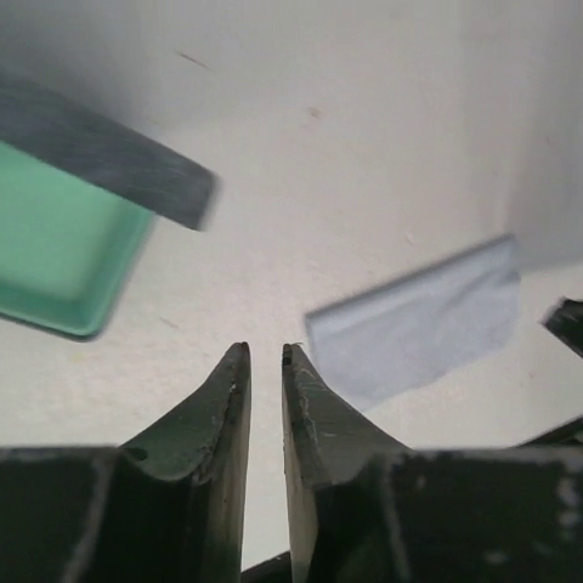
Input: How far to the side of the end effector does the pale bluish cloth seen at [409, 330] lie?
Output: From here, 0.080m to the right.
